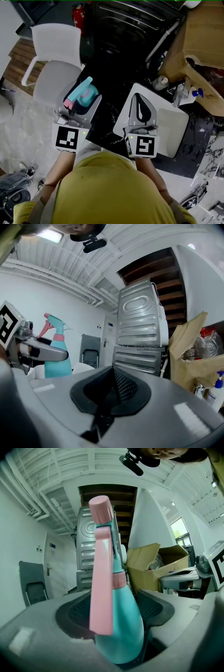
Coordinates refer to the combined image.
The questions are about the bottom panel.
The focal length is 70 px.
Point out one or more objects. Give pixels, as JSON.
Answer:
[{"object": "teal plastic spray bottle", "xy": [123, 628]}]

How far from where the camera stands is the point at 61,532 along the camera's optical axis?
6.534ft

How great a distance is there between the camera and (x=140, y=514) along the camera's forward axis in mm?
1340

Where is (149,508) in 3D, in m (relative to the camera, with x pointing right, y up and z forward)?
(0.743, 1.038, 1.009)

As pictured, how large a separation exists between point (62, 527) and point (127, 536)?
85.98 inches

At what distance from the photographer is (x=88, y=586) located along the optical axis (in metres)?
0.61

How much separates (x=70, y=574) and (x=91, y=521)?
2565mm

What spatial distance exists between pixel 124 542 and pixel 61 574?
251.2 cm

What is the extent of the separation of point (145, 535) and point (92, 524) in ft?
3.95

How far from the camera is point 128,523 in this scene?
1671 millimetres

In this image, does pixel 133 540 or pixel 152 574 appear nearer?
pixel 152 574

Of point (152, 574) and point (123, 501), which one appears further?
point (123, 501)

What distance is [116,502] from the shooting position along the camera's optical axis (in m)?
1.23

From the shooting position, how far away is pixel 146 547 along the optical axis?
1.936 ft

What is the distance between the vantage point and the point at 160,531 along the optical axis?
907mm

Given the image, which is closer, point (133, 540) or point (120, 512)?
point (120, 512)

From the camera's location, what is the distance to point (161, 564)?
0.73 m

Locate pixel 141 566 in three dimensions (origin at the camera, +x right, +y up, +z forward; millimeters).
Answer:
(248, -54, 517)
